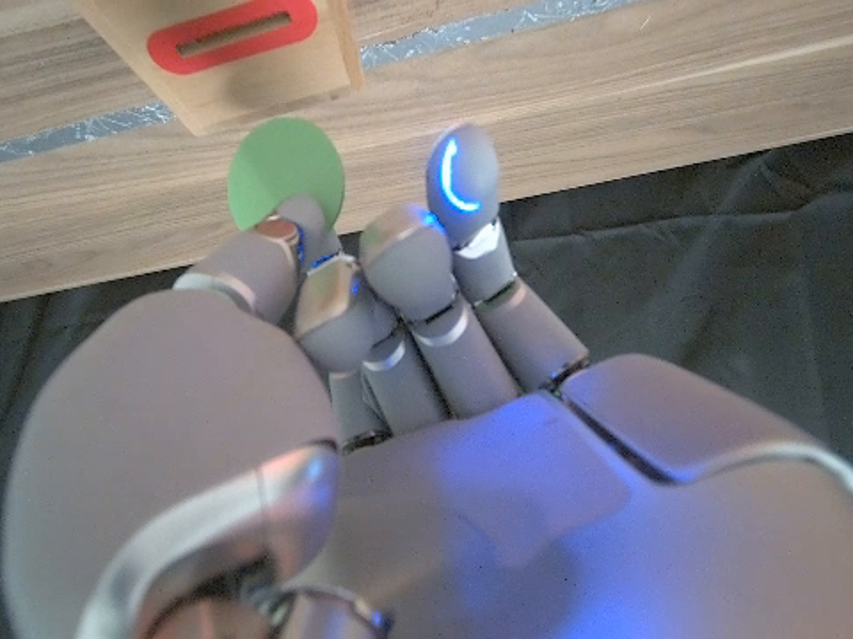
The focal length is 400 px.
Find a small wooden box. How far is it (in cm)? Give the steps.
Position in the image: (237, 59)
Endpoints: (132, 67), (359, 67)
Size in the image = 359 − 132 = 227 px
Real size ≈ 9.1 cm
Depth = focal length × real size ÷ size in the image = 400 × 9.1 ÷ 227 = 16.0 cm
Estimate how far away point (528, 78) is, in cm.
32.4
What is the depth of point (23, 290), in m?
0.525
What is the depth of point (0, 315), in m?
0.626
